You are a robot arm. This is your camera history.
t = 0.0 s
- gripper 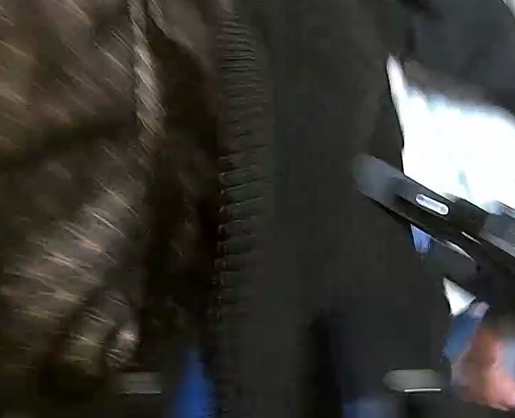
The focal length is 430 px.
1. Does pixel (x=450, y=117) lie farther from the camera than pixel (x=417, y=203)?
yes
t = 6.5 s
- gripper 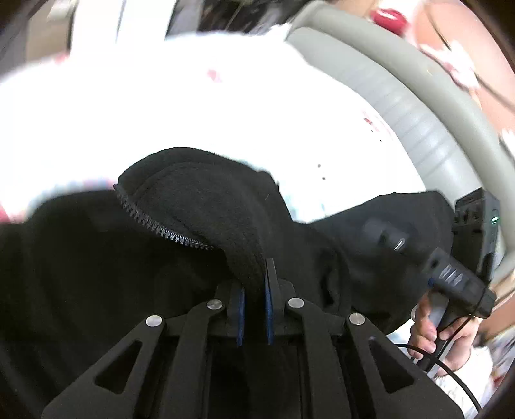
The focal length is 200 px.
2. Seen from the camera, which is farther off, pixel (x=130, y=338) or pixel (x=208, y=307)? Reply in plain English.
Between pixel (x=130, y=338) and pixel (x=208, y=307), the more distant from the lens is pixel (x=208, y=307).
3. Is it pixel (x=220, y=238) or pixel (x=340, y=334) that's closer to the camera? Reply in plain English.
Looking at pixel (x=220, y=238) and pixel (x=340, y=334), what sits nearer the lens is pixel (x=340, y=334).
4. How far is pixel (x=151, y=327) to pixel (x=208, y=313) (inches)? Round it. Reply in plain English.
Measured in 3D, the distance from pixel (x=151, y=327) to pixel (x=208, y=313) is 1 in.
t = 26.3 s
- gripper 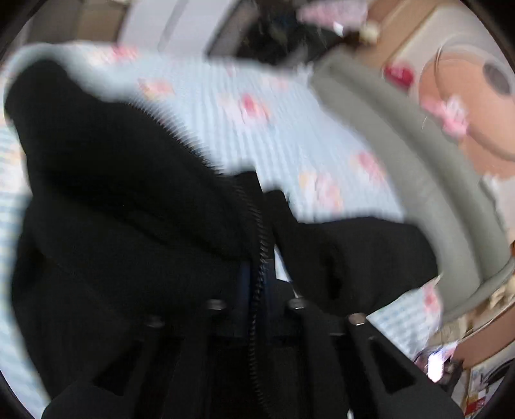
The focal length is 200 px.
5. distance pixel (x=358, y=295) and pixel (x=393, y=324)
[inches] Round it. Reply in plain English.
Pixel (x=358, y=295) and pixel (x=393, y=324) sit about 8 in from each other.
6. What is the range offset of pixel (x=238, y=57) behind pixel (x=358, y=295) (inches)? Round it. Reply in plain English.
Pixel (x=238, y=57) is more remote from the camera than pixel (x=358, y=295) by 42 in.
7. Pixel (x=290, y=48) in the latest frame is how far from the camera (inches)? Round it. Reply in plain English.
Looking through the camera, pixel (x=290, y=48) in the latest frame is about 52 in away.
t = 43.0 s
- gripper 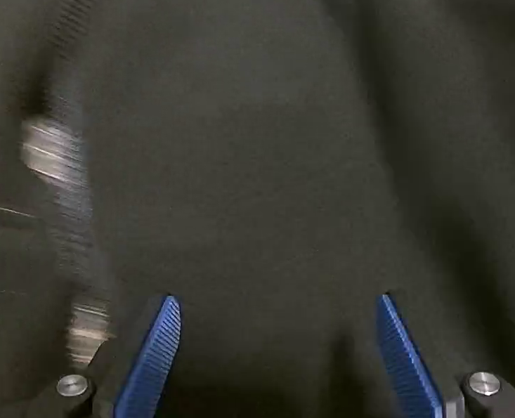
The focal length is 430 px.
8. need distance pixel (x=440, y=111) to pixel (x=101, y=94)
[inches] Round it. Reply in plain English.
The distance separating pixel (x=440, y=111) and pixel (x=101, y=94) is roughly 5 in.
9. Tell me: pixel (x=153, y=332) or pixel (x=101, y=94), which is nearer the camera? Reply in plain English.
For pixel (x=153, y=332) versus pixel (x=101, y=94), closer to the camera is pixel (x=153, y=332).
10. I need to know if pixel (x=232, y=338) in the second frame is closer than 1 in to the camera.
no
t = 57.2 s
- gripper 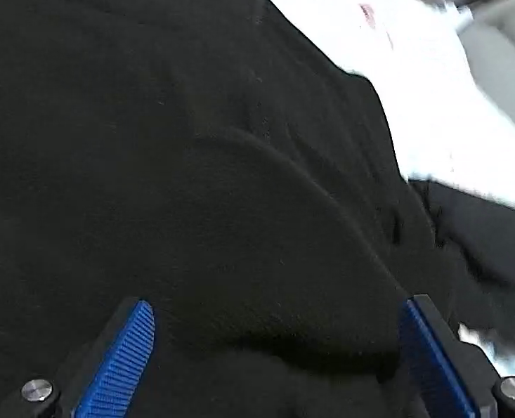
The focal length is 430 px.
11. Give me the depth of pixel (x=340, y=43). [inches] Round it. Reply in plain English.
The z-distance from the camera to pixel (x=340, y=43) is 25 in.
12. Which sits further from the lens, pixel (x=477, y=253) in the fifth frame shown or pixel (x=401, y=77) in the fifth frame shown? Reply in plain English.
Comparing pixel (x=401, y=77) in the fifth frame shown with pixel (x=477, y=253) in the fifth frame shown, the object at greater depth is pixel (x=401, y=77) in the fifth frame shown.
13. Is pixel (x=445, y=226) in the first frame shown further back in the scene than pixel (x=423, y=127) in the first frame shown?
no
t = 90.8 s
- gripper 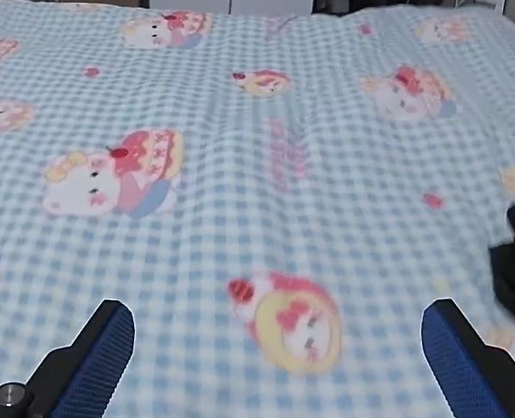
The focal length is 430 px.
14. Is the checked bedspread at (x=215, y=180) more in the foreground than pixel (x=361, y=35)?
yes
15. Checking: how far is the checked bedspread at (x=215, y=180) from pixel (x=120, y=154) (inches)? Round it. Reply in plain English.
Straight-line distance, the checked bedspread at (x=215, y=180) to pixel (x=120, y=154): 7 in.
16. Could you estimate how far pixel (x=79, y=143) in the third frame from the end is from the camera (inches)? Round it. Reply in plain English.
The distance from the camera to pixel (x=79, y=143) in the third frame from the end is 6 in.
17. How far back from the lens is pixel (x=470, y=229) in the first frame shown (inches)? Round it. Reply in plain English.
The depth of pixel (x=470, y=229) in the first frame shown is 6 in.
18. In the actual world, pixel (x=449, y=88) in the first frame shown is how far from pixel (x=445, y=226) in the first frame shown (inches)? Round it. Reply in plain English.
Measured point to point, pixel (x=449, y=88) in the first frame shown and pixel (x=445, y=226) in the first frame shown are 14 in apart.
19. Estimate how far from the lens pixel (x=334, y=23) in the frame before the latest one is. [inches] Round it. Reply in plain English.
Pixel (x=334, y=23) in the frame before the latest one sits 26 in from the camera.
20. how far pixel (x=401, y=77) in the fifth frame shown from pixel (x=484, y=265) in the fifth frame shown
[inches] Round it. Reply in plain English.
The distance of pixel (x=401, y=77) in the fifth frame shown from pixel (x=484, y=265) in the fifth frame shown is about 17 in.
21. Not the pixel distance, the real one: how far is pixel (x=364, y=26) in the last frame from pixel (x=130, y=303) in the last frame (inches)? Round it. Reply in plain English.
The distance from pixel (x=364, y=26) in the last frame to pixel (x=130, y=303) in the last frame is 36 in.
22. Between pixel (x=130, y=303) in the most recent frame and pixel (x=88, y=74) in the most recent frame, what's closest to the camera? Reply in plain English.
Of pixel (x=88, y=74) in the most recent frame and pixel (x=130, y=303) in the most recent frame, the one nearer the lens is pixel (x=130, y=303) in the most recent frame.
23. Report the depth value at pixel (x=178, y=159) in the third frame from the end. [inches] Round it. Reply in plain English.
Looking through the camera, pixel (x=178, y=159) in the third frame from the end is about 6 in away.
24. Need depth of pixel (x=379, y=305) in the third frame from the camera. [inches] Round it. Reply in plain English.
From where the picture was taken, pixel (x=379, y=305) in the third frame is about 13 in away.
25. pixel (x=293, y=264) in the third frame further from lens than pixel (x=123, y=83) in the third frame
no
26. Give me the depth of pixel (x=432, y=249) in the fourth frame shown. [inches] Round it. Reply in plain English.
From where the picture was taken, pixel (x=432, y=249) in the fourth frame shown is about 6 in away.
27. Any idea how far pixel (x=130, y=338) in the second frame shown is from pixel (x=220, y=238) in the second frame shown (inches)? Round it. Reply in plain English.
The straight-line distance between pixel (x=130, y=338) in the second frame shown and pixel (x=220, y=238) in the second frame shown is 3 in.
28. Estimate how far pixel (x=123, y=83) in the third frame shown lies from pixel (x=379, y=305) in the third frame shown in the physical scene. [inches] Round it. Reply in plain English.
Pixel (x=379, y=305) in the third frame shown and pixel (x=123, y=83) in the third frame shown are 39 in apart.
